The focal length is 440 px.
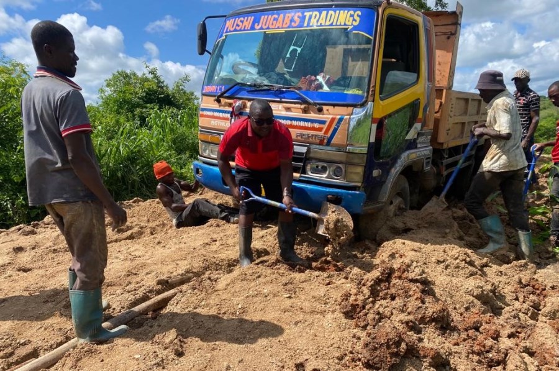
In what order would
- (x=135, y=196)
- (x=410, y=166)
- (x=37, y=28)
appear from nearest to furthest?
(x=37, y=28) → (x=410, y=166) → (x=135, y=196)

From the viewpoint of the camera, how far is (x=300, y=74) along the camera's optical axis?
14.5 feet

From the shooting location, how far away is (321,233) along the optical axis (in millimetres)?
3846

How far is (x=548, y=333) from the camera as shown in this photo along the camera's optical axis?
326cm

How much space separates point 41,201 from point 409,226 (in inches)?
141

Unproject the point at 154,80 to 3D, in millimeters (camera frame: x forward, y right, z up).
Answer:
(14617, -4182, 3508)

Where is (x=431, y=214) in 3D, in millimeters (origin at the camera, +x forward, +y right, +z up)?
(5184, 1800, -346)

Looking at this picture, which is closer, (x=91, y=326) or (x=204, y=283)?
(x=91, y=326)

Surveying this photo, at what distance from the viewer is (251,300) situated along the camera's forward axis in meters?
3.45

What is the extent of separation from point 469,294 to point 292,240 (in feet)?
5.21

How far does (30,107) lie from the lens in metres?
2.57

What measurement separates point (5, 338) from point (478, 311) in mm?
3460

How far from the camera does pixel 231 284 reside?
12.0ft

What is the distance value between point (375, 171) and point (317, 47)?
1.36 m

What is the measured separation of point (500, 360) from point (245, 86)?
3347 millimetres

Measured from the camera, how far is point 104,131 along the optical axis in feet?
29.2

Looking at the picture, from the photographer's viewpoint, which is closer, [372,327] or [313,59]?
[372,327]

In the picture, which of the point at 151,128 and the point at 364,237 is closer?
the point at 364,237

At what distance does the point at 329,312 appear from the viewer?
10.8ft

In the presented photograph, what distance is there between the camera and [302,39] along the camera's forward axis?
443 cm

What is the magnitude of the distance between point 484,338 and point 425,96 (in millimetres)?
2761

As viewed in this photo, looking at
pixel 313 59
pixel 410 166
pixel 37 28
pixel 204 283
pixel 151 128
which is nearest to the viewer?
pixel 37 28

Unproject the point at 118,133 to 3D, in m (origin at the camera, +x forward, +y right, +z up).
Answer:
(8.48, -3.12, 1.00)
